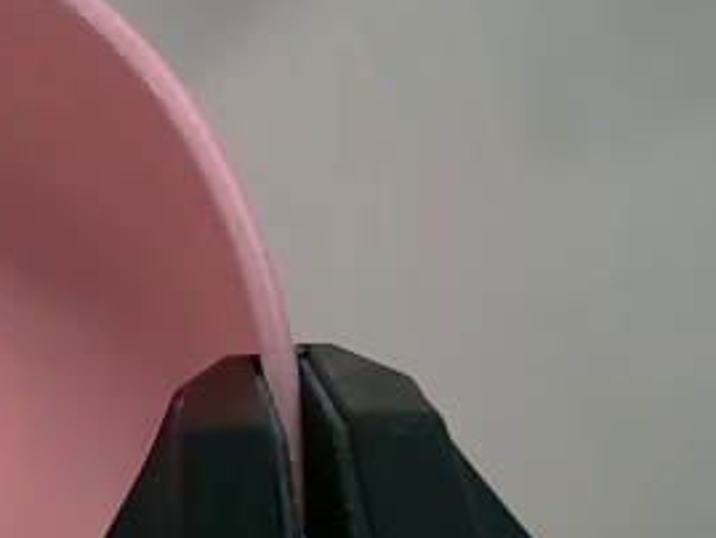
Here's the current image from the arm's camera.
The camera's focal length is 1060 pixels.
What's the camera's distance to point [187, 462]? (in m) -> 0.073 metres.
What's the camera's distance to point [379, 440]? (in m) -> 0.075 metres.
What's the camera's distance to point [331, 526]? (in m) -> 0.074 metres.
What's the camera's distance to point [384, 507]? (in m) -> 0.070 metres.
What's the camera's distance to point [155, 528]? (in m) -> 0.069 metres.
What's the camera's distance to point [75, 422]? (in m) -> 0.124 metres.
